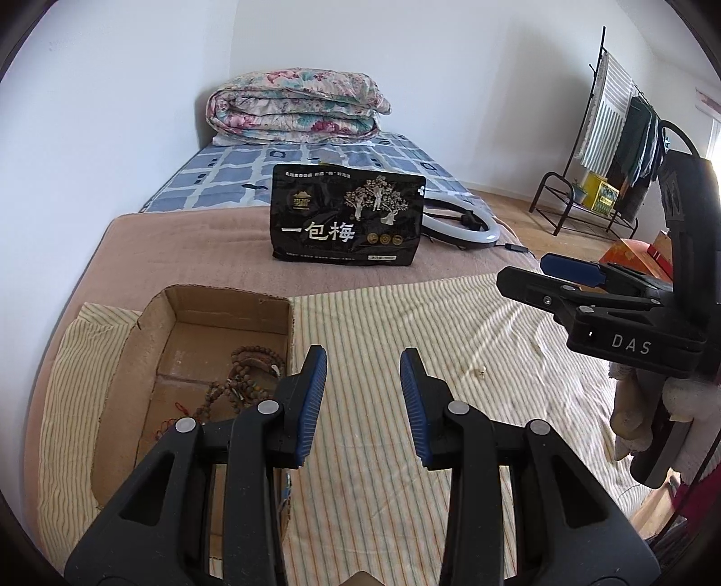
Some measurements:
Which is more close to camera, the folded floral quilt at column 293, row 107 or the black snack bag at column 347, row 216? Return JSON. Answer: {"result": "black snack bag"}
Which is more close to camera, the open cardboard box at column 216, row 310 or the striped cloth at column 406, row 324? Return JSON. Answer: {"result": "open cardboard box"}
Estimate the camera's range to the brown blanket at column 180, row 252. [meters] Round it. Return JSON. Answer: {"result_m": 0.41}
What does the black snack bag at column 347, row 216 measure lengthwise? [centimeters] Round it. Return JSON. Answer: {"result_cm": 23}
